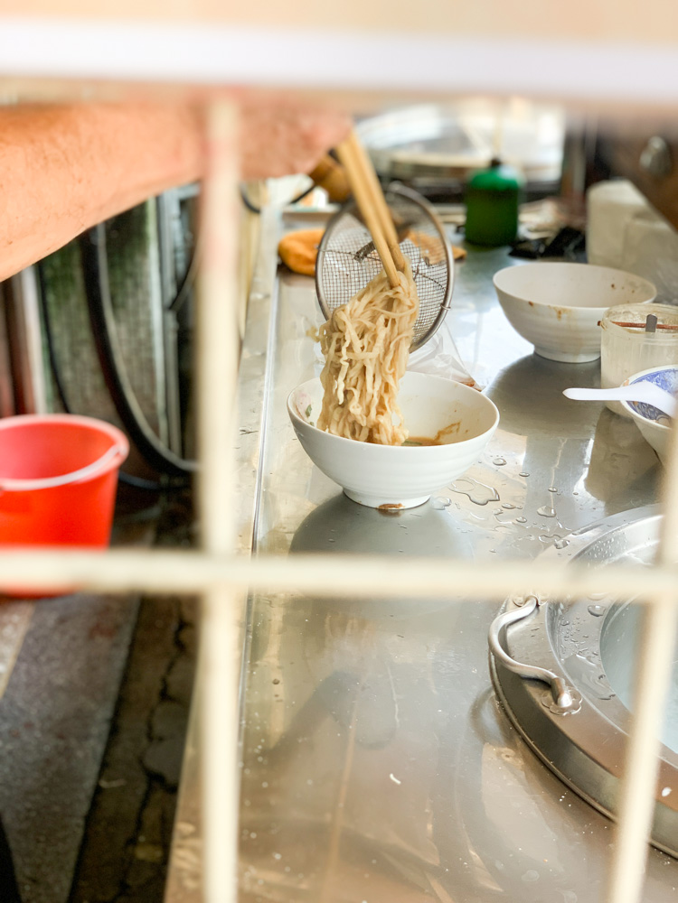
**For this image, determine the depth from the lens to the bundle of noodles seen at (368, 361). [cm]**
120.3 centimeters

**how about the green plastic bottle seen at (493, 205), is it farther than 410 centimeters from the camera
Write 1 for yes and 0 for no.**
0

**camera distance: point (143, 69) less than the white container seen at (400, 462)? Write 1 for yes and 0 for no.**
1

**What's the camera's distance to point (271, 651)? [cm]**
105.4 centimeters

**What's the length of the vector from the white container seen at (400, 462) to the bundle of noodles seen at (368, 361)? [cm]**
11.0 centimeters

